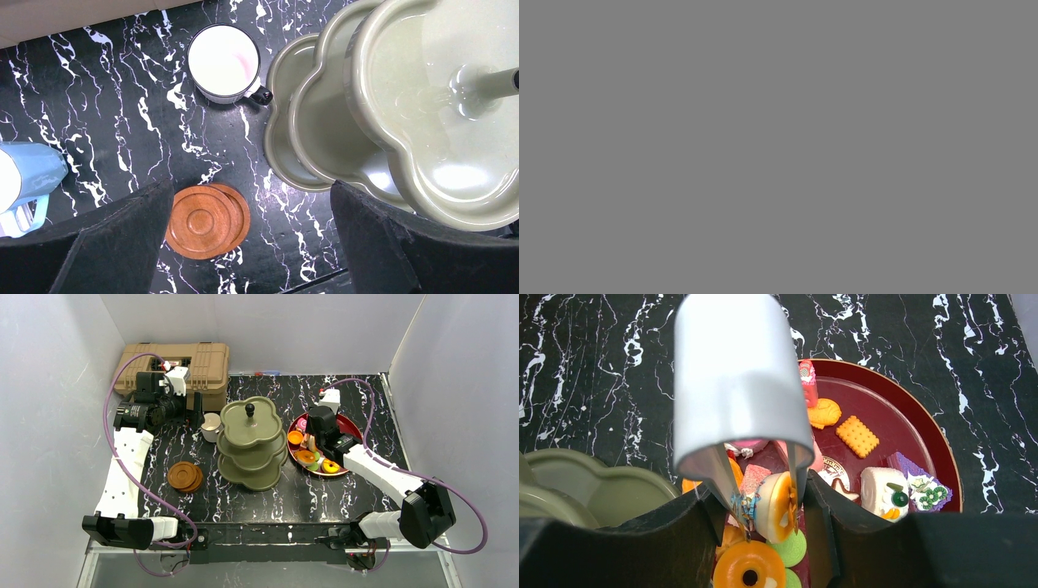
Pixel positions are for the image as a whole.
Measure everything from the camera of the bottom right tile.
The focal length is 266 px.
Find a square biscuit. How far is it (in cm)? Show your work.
Location: (857, 435)
Edge pixels: (843, 422), (872, 451)
Apparent size = sqrt((872 - 843)^2 + (451 - 422)^2) = 41 px
Actual size: about 4.7 cm
Distance from the camera = focal length * actual size / apparent size = 266 * 4.7 / 41 = 30.5 cm
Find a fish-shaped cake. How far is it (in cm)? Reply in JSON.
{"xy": [823, 413], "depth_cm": 31.1}
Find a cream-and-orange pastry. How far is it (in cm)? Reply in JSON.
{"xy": [778, 509], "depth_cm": 14.8}
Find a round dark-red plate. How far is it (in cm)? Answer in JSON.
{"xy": [910, 435], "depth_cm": 32.5}
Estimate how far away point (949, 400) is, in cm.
34.1
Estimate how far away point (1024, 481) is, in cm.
31.5
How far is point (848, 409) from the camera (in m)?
0.33
